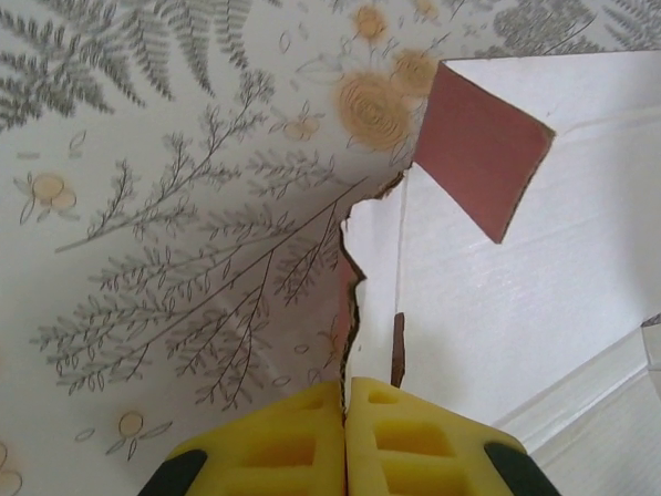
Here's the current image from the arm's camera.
Q1. Estimate the distance between the camera and pixel (460, 0). Tell me briefly.
A1. The camera is 27.4 centimetres from pixel (460, 0).

Q2. Work out which of pixel (307, 267) and pixel (634, 231) is closer to the camera. Tell me briefly.
A2. Pixel (307, 267) is closer to the camera.

Q3. How much more remote from the camera is pixel (255, 132) than pixel (10, 231)? Tell me briefly.
A3. 4.4 centimetres more distance.

Q4. quick q: pixel (278, 103) farther from cam than pixel (96, 369)? Answer yes or no.
A4. yes

